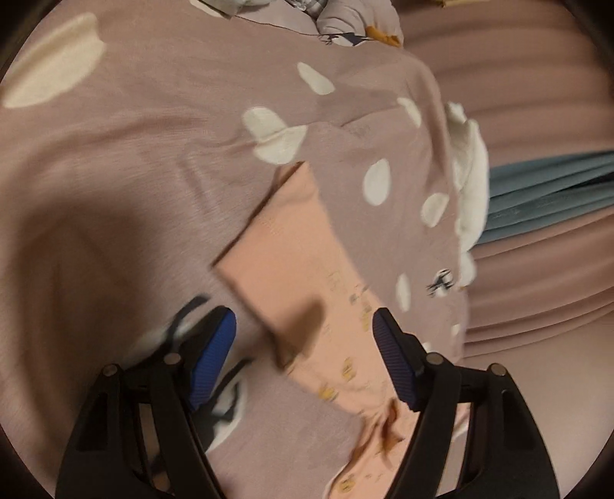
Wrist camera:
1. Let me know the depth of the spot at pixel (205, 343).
~7.8 cm
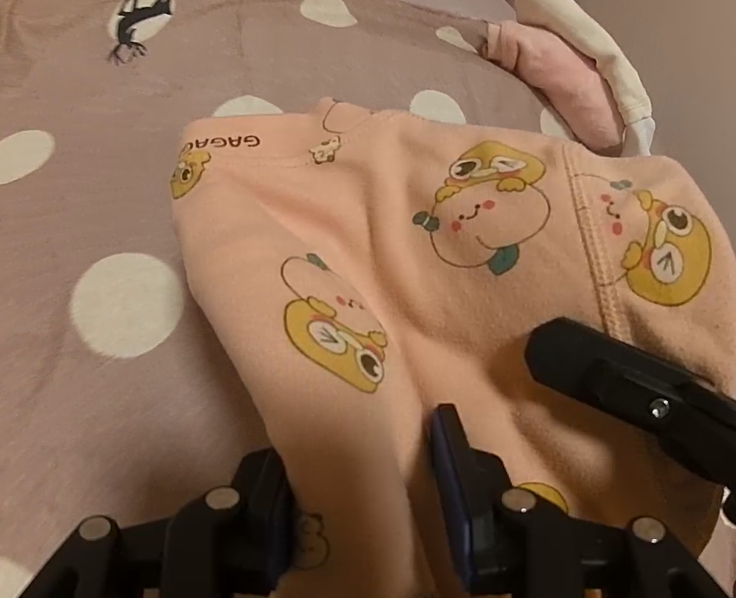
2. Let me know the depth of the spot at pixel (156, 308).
~21.1 cm
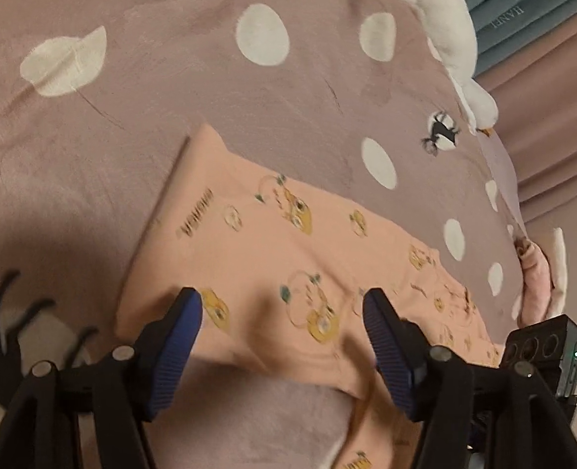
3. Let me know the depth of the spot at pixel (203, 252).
~15.8 cm
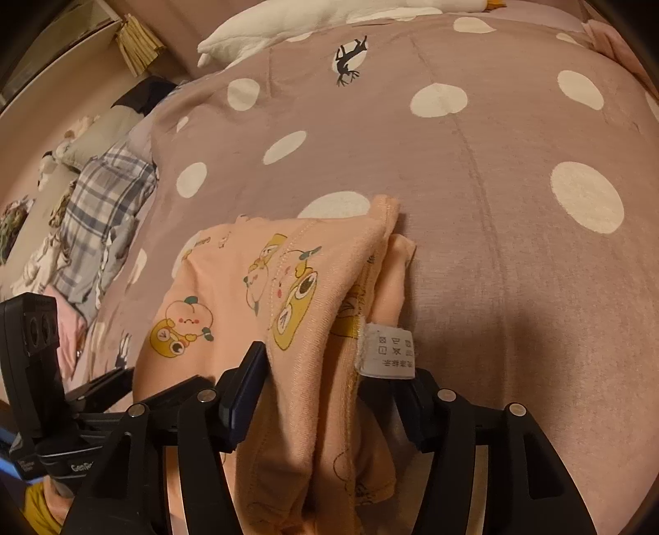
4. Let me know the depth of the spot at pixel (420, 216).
~14.5 cm
